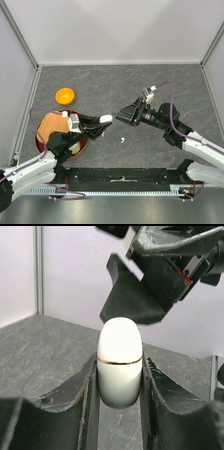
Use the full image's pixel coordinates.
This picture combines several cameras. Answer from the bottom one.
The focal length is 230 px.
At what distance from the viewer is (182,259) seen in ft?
0.718

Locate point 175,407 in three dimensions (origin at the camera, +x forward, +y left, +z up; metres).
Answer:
(0.067, -0.019, -0.021)

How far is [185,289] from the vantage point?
0.217m

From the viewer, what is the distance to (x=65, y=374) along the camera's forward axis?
60.6 centimetres

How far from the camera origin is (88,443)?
0.269ft

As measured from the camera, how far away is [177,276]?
0.217m

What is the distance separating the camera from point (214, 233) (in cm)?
16.4

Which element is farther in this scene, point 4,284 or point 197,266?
point 4,284

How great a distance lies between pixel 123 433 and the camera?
0.453 m

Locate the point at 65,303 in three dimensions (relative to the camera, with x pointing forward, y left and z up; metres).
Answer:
(0.945, 0.188, 0.142)

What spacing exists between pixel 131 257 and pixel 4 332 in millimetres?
648

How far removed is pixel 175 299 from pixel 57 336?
2.065 feet

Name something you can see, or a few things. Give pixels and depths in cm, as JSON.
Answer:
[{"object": "case", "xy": [120, 360], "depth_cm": 10.5}]

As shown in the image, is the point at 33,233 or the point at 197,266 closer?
the point at 197,266

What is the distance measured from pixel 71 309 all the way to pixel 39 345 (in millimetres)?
261

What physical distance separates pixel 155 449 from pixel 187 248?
0.139m

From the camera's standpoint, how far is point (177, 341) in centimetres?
80.4

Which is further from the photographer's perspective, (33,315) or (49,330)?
(33,315)
